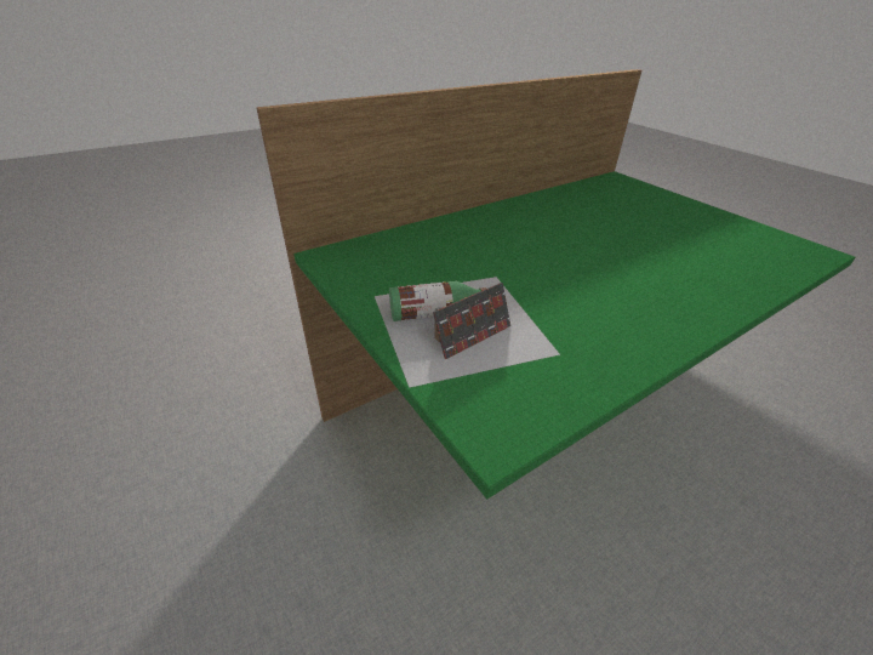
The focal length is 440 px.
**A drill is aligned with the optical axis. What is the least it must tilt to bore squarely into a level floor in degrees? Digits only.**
52

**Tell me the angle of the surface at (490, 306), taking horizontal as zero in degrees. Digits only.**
66

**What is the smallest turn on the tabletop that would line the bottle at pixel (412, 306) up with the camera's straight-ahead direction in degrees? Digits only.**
77

